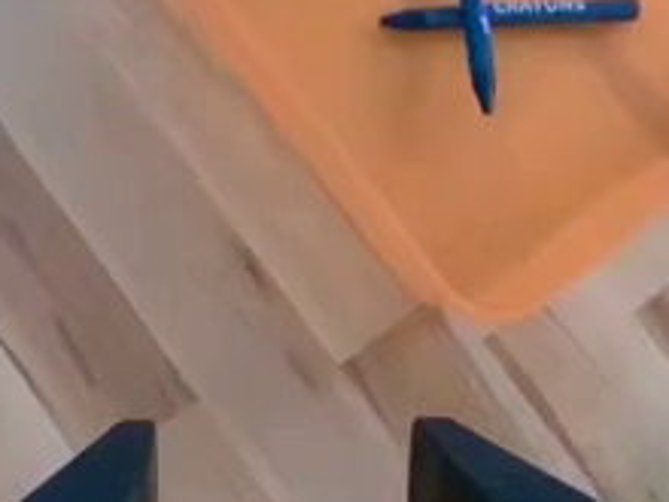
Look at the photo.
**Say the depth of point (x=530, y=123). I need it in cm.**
Roughly 35.7 centimetres

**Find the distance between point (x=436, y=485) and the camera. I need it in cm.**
Roughly 9.7 centimetres

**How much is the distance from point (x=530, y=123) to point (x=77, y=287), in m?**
Roughly 0.167 metres

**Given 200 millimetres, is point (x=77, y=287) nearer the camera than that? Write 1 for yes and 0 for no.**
0

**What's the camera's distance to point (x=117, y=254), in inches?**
Roughly 13.0 inches

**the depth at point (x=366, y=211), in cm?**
Roughly 34.4 centimetres

